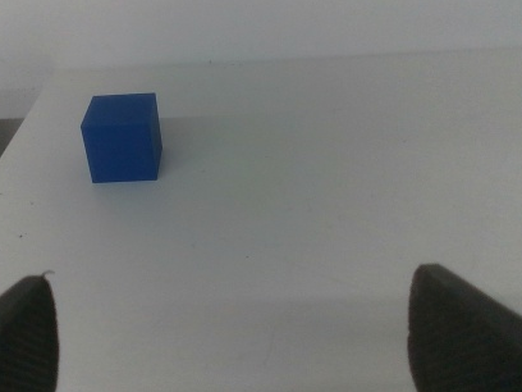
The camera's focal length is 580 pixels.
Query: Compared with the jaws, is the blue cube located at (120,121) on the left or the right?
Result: left
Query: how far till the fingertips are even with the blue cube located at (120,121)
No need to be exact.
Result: roughly 12 in
